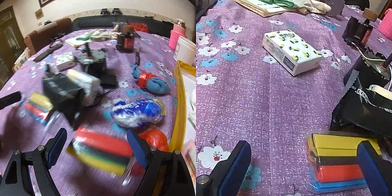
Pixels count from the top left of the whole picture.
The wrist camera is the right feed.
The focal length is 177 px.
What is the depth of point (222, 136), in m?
0.14
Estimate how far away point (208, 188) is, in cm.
6.6
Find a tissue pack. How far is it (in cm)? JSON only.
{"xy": [291, 52], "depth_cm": 21.8}
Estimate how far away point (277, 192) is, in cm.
12.3
